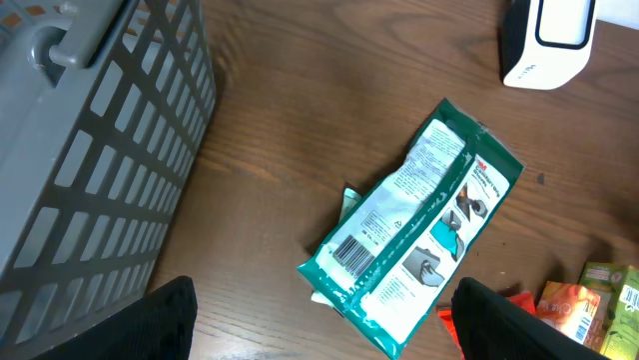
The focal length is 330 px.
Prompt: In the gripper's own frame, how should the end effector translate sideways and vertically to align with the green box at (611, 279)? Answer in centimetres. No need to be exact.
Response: 33 cm right, then 19 cm down

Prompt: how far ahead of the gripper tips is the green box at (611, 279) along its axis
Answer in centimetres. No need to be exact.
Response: About 21 cm

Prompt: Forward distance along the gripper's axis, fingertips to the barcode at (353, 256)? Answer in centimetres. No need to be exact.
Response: About 20 cm

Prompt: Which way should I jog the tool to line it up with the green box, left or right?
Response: Right

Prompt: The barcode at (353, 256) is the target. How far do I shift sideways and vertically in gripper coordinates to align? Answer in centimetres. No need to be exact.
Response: 3 cm right, then 15 cm down

